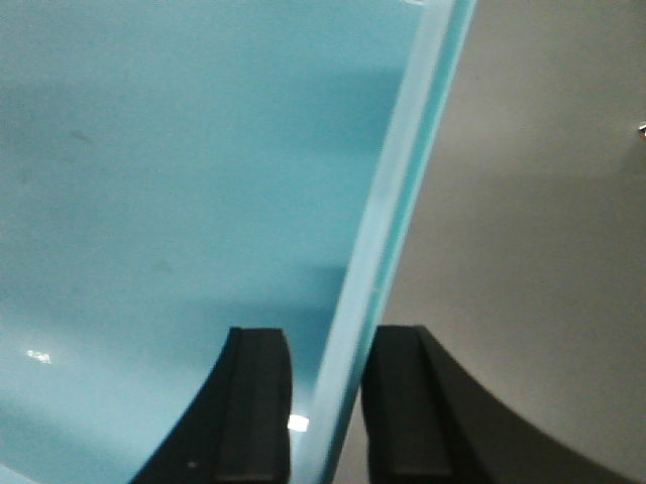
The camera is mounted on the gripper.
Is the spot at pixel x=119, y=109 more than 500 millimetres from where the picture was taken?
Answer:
No.
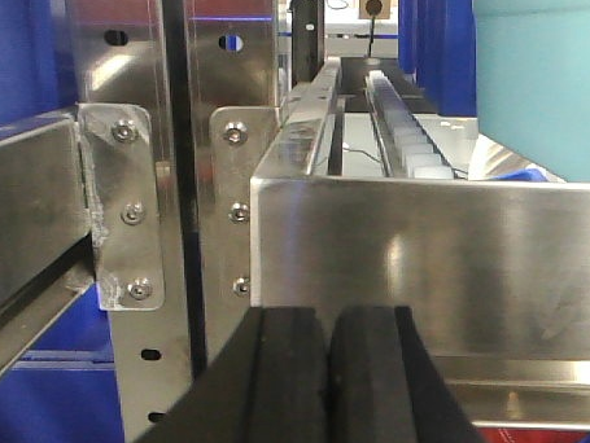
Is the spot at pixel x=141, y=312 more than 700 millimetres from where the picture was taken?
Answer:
No.
